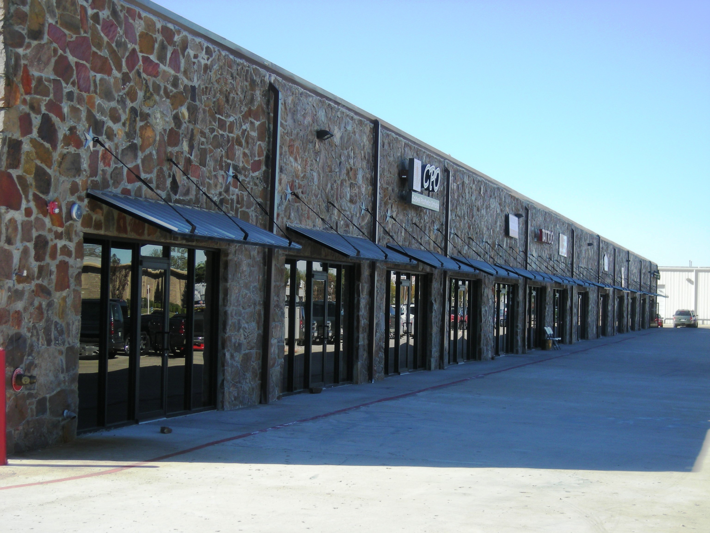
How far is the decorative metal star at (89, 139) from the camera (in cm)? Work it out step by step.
Edges: (90, 127), (88, 148)
True size ≈ 24.8 cm
Size in the image = √((90 − 88)² + (148 − 127)²) = 21 px
Focal length ≈ 1390 px
Depth = focal length × true size / size in the image = 1390 × 24.8 / 21 = 1641.5 cm
